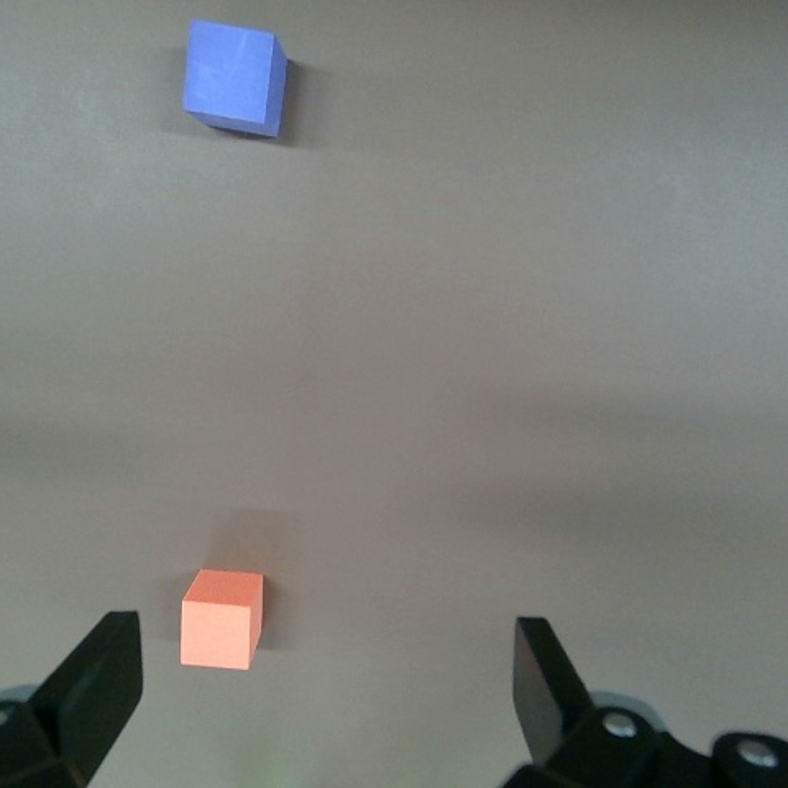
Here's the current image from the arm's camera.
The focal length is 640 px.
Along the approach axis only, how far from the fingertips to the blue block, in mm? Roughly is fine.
315 mm
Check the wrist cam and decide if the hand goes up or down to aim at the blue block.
Up
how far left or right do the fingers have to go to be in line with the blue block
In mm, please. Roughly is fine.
84 mm to the left
